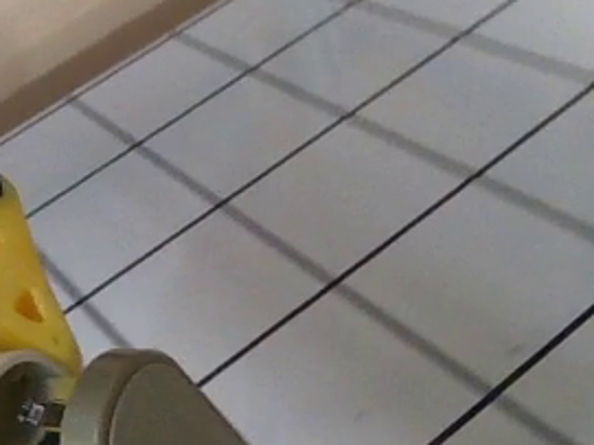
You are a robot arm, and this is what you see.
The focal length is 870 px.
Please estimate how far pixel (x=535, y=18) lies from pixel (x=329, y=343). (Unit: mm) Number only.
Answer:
282
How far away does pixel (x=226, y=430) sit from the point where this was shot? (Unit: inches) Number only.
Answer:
5.9
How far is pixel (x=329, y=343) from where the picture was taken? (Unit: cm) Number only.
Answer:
41.8
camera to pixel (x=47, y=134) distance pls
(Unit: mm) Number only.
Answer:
615
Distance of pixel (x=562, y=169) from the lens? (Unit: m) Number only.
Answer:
0.474
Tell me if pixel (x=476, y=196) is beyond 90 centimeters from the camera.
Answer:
no
